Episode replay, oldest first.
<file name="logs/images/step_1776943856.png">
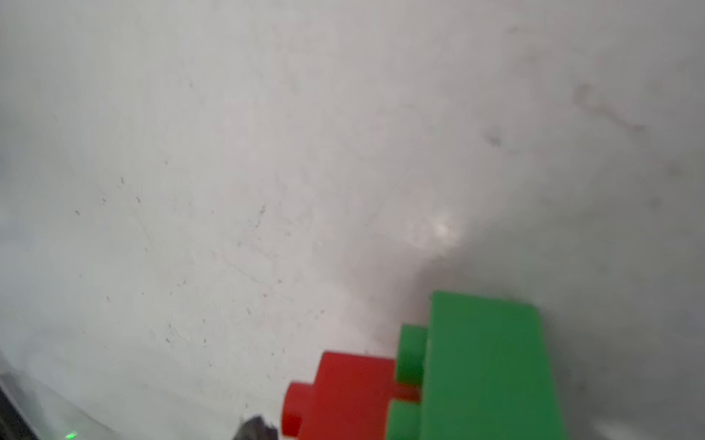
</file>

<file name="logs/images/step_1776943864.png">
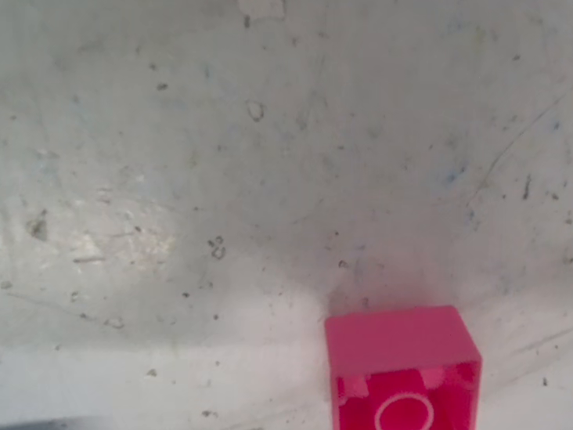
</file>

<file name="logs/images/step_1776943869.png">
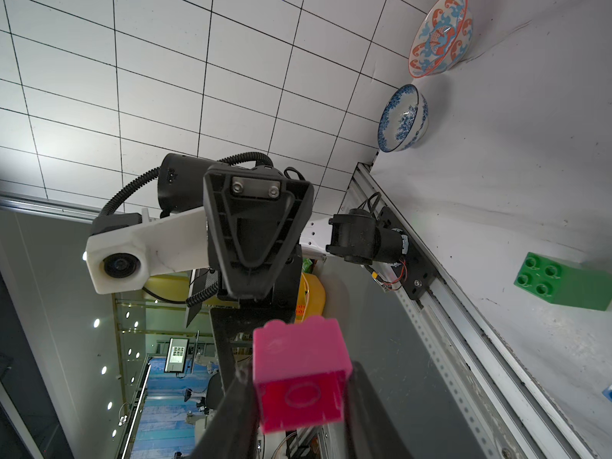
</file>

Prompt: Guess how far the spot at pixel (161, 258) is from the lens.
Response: Approx. 7.5 in.

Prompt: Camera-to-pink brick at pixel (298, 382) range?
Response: Approx. 3.0 in.

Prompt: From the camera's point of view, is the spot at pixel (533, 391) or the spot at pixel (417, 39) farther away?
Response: The spot at pixel (417, 39).

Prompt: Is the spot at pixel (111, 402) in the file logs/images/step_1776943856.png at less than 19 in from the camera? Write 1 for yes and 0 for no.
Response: 1

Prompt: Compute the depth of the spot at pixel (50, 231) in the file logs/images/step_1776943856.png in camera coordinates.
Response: Approx. 9.2 in.

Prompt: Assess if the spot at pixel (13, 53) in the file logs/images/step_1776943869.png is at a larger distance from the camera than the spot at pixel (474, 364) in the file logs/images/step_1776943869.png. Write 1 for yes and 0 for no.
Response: 1

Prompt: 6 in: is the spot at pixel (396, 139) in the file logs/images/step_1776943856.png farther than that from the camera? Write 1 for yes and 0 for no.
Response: 0

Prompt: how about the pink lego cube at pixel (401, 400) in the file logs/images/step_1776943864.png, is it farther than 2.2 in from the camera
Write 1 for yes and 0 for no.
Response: 1

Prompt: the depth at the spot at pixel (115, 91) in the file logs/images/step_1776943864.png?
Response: Approx. 4.3 in.

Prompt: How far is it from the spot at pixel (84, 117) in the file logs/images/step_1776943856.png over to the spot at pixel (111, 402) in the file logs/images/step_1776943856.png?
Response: Approx. 5.8 in.

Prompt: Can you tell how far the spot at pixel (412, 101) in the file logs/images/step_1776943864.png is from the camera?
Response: Approx. 4.2 in.

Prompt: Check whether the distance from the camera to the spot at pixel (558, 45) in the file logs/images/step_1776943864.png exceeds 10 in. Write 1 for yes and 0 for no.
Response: 0

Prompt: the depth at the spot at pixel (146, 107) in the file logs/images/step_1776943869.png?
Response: Approx. 23.6 in.

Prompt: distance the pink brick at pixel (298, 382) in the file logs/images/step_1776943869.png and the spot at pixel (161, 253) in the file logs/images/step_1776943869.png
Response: Approx. 6.2 in.

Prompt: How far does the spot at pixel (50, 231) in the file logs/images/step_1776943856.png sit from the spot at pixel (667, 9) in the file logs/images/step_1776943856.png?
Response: Approx. 9.9 in.

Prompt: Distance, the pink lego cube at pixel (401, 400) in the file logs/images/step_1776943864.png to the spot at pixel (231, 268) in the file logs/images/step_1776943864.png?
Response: Approx. 1.8 in.

